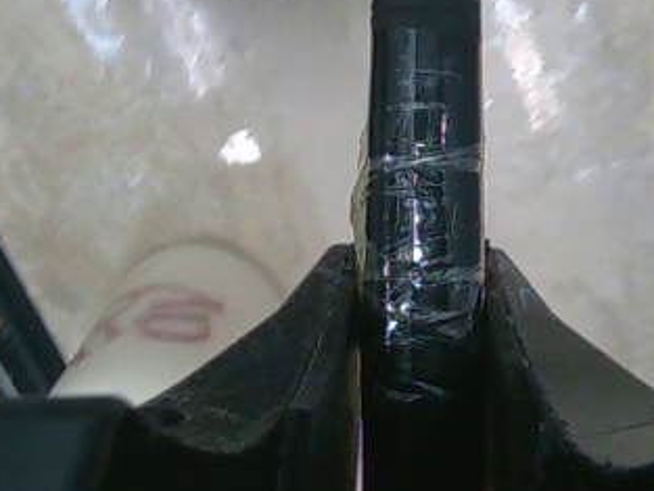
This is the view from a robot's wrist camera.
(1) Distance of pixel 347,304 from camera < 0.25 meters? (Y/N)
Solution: Y.
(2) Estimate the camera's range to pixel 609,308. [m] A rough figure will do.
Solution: Depth: 0.38 meters.
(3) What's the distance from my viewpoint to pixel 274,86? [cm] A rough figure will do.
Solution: The camera is 34 centimeters from pixel 274,86.
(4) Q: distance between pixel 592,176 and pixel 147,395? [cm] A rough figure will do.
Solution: Approximately 20 centimeters.
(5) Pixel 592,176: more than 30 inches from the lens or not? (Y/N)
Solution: N.
